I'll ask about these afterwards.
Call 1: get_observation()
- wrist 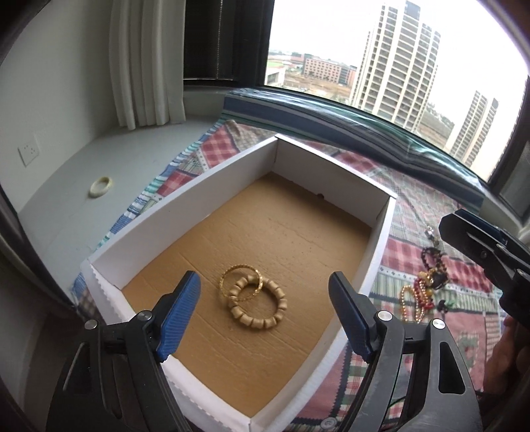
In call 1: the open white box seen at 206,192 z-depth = 35.2 cm
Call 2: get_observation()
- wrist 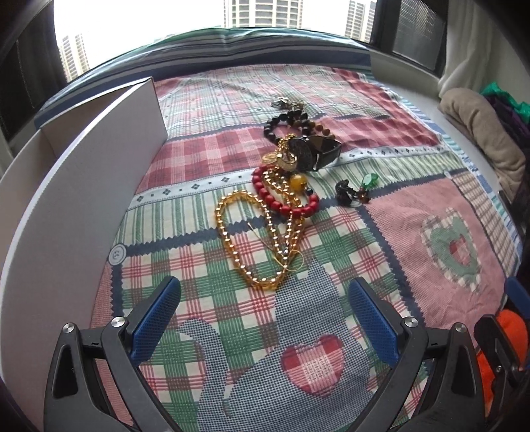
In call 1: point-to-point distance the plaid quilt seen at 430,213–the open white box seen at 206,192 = 65.8 cm
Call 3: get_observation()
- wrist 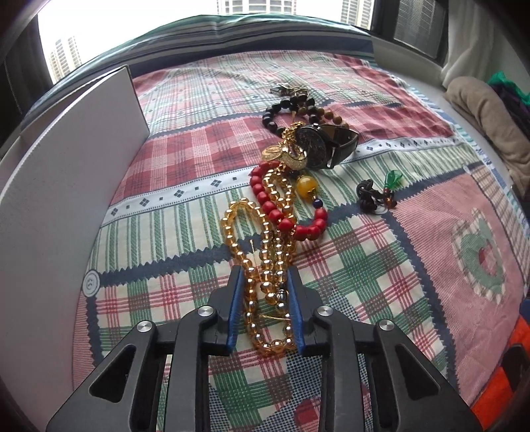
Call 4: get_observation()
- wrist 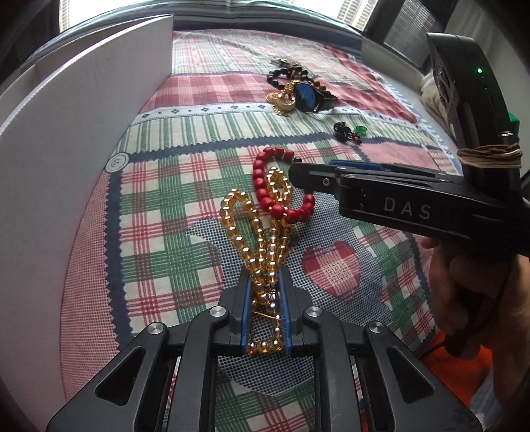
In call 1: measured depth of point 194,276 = 10.4 cm
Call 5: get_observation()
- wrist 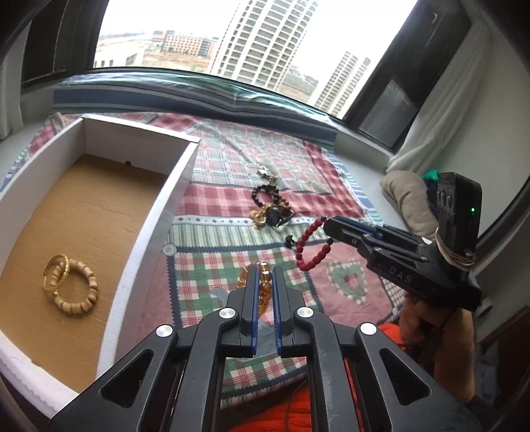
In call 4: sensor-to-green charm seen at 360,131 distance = 23.5 cm
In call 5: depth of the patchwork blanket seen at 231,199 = 44.0 cm
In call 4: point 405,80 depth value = 66.2 cm
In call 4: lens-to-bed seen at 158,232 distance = 12.3 cm
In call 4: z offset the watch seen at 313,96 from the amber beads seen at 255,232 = 7.1 cm
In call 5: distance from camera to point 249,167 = 54.4 cm
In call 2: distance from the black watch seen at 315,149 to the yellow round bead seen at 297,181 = 3.9 cm
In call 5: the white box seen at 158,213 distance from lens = 22.9 cm
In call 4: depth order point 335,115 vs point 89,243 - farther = point 335,115
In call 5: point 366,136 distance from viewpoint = 107.5 cm
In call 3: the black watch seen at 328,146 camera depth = 15.3 cm
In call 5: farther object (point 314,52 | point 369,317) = point 314,52
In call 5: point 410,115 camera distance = 100.4 cm
